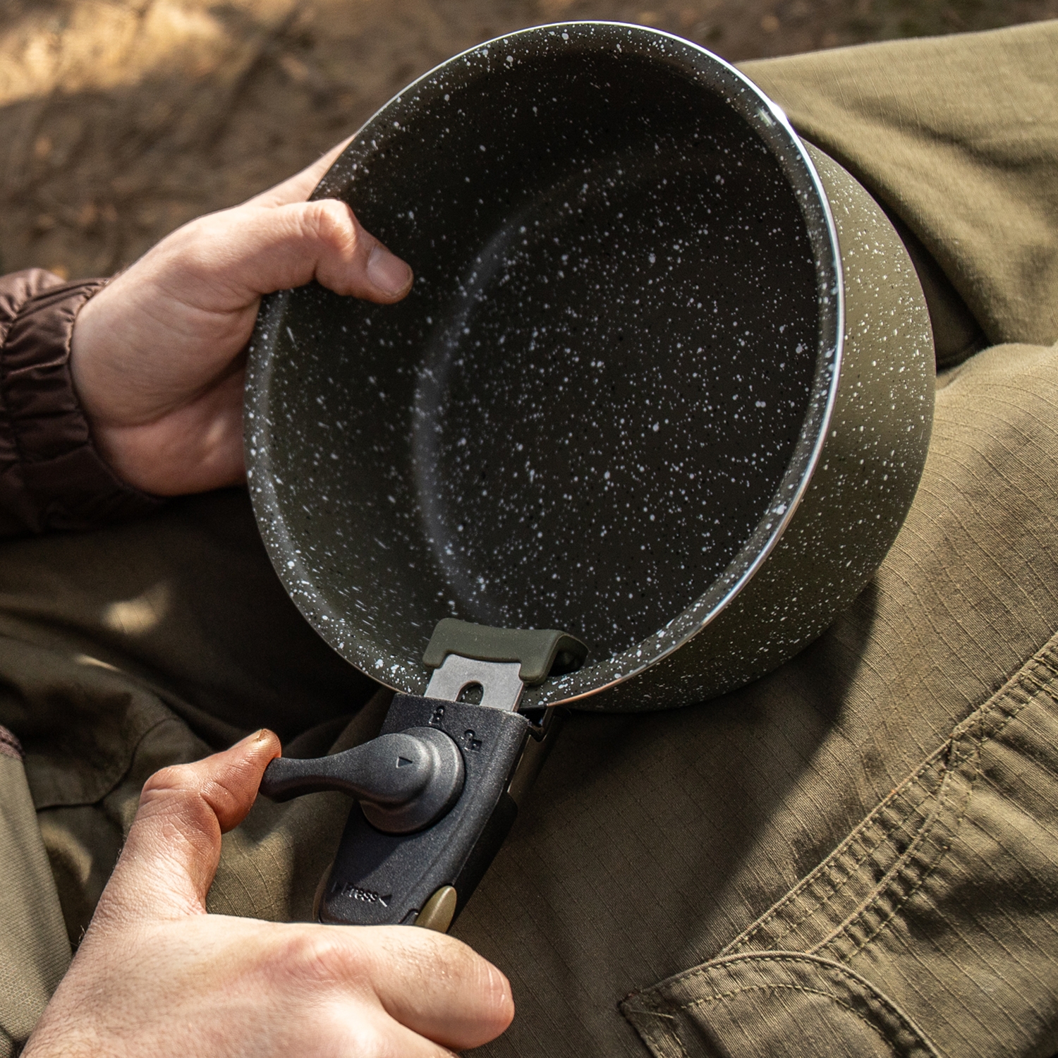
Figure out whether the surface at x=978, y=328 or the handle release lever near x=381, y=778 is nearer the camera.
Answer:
The handle release lever near x=381, y=778.
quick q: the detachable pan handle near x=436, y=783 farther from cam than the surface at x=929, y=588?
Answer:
No.
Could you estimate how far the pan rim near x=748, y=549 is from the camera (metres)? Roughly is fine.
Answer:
Approx. 0.37 metres.
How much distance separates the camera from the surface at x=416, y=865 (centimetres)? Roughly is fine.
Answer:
Approx. 38 centimetres.
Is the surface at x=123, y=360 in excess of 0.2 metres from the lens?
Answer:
Yes.
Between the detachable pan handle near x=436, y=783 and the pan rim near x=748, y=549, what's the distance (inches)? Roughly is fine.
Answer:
Approx. 4 inches.
